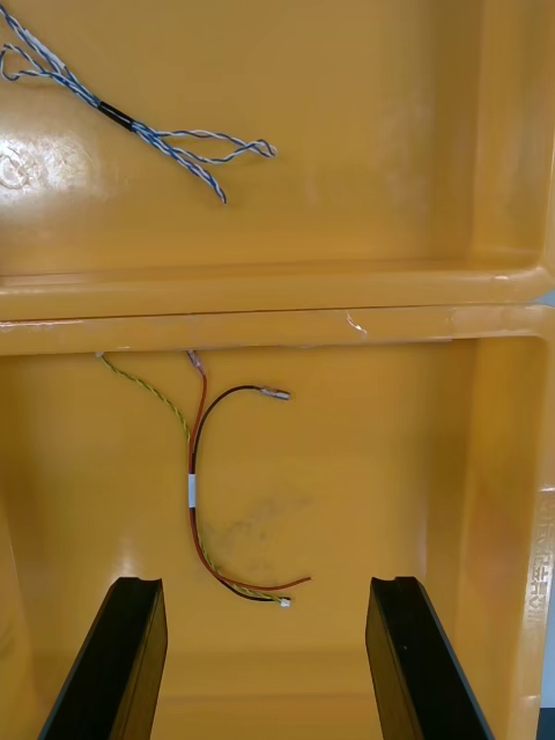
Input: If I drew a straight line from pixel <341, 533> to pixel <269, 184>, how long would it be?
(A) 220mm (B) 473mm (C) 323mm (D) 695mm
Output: (A)
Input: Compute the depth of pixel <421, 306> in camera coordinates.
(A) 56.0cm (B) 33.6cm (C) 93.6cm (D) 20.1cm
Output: (D)
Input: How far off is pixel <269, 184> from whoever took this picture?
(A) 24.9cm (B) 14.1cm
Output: (A)
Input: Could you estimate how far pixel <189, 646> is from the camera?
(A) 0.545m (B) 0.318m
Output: (B)
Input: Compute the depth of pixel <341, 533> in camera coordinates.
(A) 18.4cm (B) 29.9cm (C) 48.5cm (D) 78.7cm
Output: (B)
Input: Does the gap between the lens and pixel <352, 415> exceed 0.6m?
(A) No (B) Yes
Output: (A)
